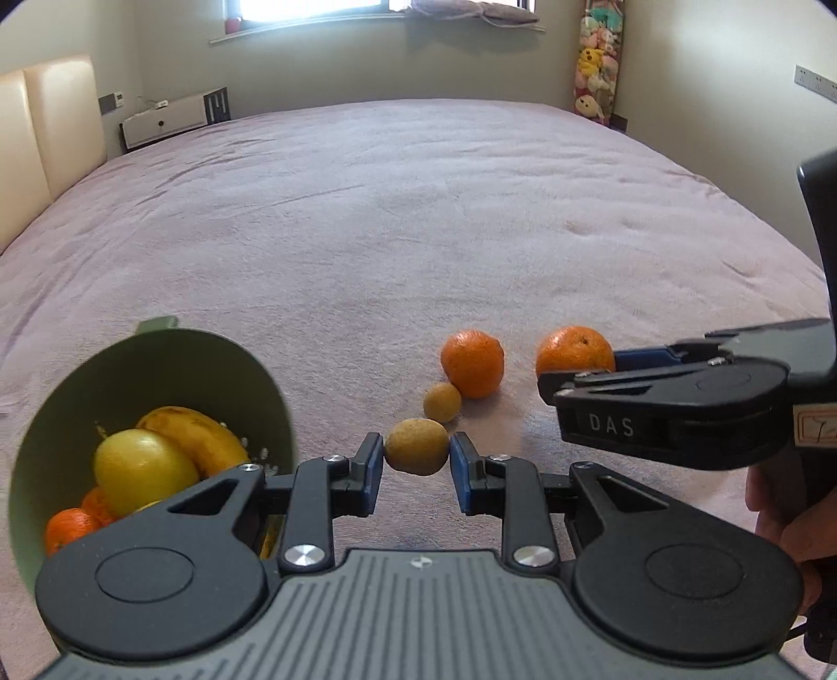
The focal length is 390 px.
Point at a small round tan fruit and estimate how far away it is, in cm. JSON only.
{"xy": [417, 442], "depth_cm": 15.0}
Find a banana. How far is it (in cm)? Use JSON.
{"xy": [210, 444], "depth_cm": 20.7}
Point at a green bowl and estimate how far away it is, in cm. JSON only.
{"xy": [167, 364], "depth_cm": 21.9}
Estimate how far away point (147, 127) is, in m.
1.264
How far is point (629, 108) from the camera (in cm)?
175.4
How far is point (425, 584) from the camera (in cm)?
5.6
